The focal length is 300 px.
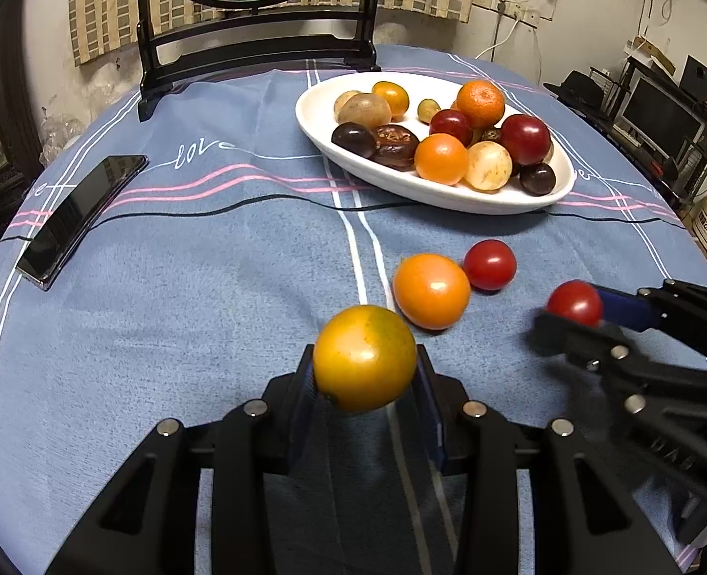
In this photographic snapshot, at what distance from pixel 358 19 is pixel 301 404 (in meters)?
0.499

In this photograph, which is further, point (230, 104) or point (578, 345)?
point (230, 104)

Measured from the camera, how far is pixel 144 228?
16.8cm

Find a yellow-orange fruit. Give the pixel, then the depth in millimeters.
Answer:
(363, 357), 94 millimeters

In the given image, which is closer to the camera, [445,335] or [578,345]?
[578,345]

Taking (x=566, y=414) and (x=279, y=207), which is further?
(x=279, y=207)

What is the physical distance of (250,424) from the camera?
71 mm

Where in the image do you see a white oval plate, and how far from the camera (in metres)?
[314,111], 0.230 metres

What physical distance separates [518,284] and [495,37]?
4.083 feet

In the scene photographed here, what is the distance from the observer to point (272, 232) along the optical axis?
0.170 meters

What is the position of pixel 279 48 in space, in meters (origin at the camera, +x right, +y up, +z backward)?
(-0.116, 0.355, -0.334)

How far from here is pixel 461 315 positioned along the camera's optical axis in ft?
0.431

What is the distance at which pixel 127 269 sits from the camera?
149mm

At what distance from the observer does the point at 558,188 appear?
184mm

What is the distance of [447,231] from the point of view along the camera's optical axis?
183 millimetres

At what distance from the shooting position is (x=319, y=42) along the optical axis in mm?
343

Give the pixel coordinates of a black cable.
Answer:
[274, 197]

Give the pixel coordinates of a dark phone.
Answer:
[80, 220]

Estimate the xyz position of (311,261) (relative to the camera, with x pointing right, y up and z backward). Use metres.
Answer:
(-0.023, 0.014, -0.161)

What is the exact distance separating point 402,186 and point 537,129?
0.119 m

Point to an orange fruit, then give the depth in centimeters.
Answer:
(431, 291), 12.6 centimeters

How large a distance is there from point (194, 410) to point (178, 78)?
18.29 inches

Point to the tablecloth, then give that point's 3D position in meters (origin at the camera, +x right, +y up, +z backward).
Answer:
(193, 307), at (-0.084, -0.011, -0.141)
